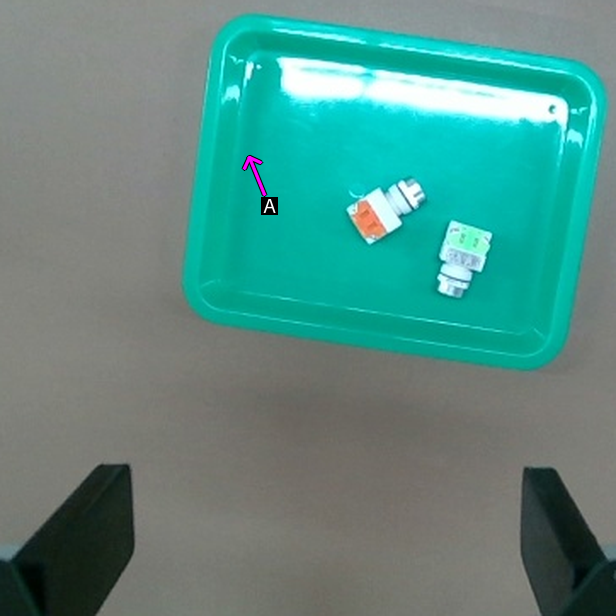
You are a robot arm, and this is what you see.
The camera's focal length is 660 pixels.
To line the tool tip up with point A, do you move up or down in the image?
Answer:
The gripper should go up.
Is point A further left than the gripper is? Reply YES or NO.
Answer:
YES.
